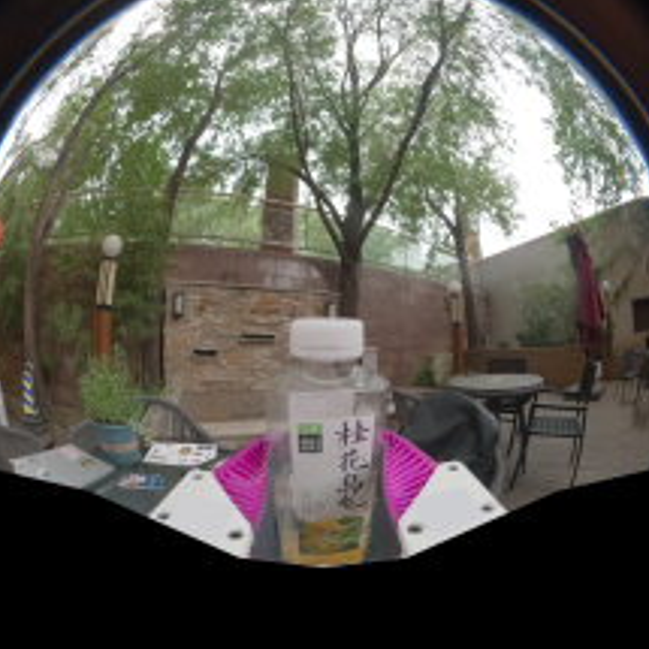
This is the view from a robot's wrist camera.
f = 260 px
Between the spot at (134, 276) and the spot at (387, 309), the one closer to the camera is the spot at (134, 276).
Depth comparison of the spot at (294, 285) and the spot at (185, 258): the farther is the spot at (294, 285).
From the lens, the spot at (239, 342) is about 10.1 ft away.
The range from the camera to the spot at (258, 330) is 10.4 ft.
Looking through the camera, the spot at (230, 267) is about 10.1 ft away.
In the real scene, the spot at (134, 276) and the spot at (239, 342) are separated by 4.9 ft, point to point.
